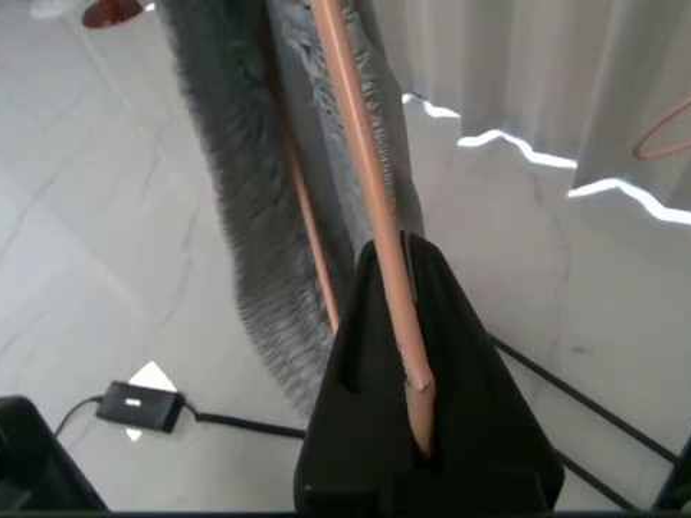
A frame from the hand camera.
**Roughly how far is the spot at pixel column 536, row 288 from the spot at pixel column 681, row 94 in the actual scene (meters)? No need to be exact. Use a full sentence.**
The distance of the spot at pixel column 536, row 288 from the spot at pixel column 681, row 94 is about 0.6 m.

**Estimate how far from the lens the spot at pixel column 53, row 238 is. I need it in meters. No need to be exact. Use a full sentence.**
From the viewpoint of this photo, the spot at pixel column 53, row 238 is 1.6 m away.

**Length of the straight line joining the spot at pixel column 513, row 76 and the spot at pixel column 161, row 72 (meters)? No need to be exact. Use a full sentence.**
The Euclidean distance from the spot at pixel column 513, row 76 to the spot at pixel column 161, row 72 measures 1.7 m.

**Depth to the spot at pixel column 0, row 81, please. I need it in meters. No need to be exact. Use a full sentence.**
Along the camera's viewing axis, the spot at pixel column 0, row 81 is 2.4 m out.

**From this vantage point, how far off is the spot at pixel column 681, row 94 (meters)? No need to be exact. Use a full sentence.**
The photo places the spot at pixel column 681, row 94 at a depth of 1.0 m.

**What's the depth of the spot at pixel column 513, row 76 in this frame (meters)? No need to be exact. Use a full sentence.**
The spot at pixel column 513, row 76 is at a depth of 1.3 m.

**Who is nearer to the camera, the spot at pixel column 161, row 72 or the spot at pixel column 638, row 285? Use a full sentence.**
Between the spot at pixel column 161, row 72 and the spot at pixel column 638, row 285, the lens is nearest to the spot at pixel column 638, row 285.

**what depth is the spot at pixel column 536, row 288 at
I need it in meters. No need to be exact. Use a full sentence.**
Looking through the camera, the spot at pixel column 536, row 288 is about 1.2 m away.

